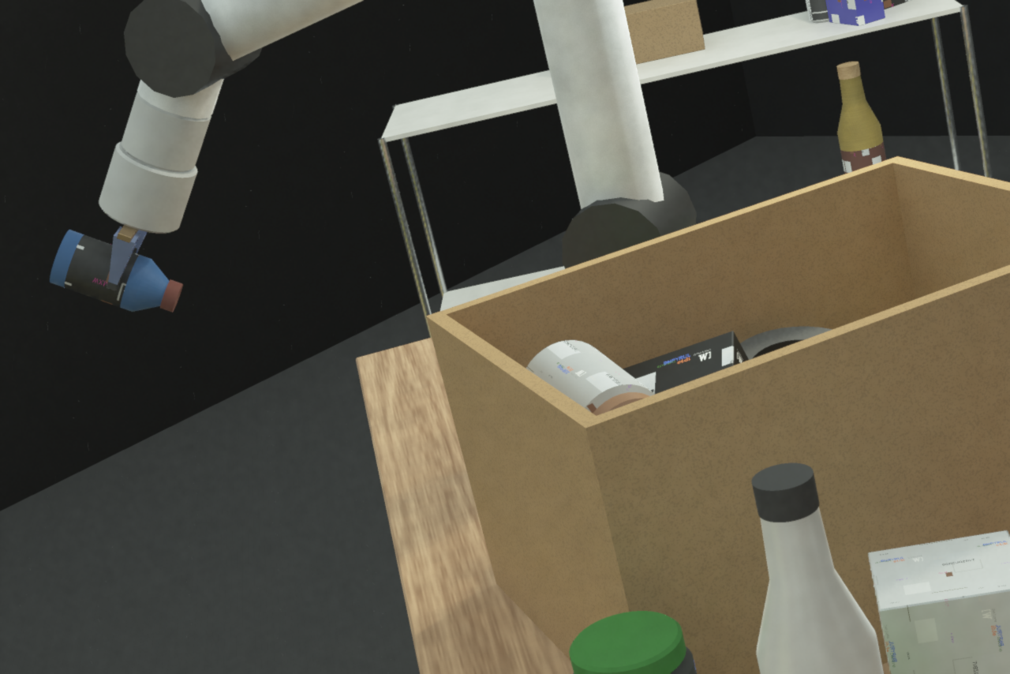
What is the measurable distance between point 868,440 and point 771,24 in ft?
4.968

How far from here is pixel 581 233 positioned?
4.908 ft

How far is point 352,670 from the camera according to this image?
2870mm

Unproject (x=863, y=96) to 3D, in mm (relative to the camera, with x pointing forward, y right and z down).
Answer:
(2421, 498, -333)

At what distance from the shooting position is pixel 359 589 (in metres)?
3.155

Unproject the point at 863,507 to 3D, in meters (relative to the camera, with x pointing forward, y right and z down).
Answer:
(1.064, 0.219, 0.104)

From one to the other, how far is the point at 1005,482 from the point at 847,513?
0.113m

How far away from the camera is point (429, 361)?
186.6cm

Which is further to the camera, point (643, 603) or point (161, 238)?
point (161, 238)

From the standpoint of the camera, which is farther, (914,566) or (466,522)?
(466,522)

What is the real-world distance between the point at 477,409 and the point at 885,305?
37.1 centimetres

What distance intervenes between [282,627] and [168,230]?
151.4 cm

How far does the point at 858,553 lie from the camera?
107.1 centimetres

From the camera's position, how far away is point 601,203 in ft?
4.872

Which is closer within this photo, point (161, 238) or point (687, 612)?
point (687, 612)

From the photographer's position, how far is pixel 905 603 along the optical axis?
935 millimetres

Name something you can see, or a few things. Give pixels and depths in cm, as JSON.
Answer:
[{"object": "bottle", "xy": [92, 273], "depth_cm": 171.1}]

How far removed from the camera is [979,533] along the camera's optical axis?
109.9cm
